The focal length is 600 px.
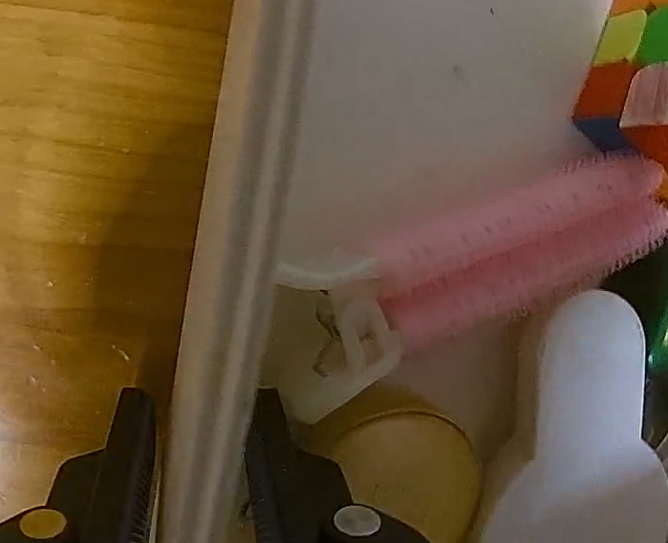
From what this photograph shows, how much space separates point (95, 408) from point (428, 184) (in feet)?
0.868

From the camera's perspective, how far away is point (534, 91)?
1.372ft

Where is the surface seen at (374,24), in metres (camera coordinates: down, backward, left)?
(-0.164, -0.377, -0.033)

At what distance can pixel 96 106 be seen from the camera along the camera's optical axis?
32.9 centimetres

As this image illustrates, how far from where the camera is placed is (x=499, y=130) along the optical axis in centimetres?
41.2

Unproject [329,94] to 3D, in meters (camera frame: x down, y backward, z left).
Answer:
(-0.113, -0.374, 0.000)

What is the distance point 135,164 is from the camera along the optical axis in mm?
342

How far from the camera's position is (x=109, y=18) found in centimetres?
32.4

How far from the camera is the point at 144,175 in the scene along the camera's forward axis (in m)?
0.345

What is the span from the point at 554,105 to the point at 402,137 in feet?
0.445

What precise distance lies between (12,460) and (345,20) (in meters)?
0.370

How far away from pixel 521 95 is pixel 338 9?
15.0cm

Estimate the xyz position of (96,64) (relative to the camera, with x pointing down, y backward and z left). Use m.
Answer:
(-0.127, -0.326, 0.140)

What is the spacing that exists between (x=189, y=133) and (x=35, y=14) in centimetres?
12.5

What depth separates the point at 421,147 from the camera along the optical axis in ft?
1.297

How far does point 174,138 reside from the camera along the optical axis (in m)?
0.348

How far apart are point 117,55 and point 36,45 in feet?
0.170

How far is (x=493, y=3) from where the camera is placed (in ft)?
1.323
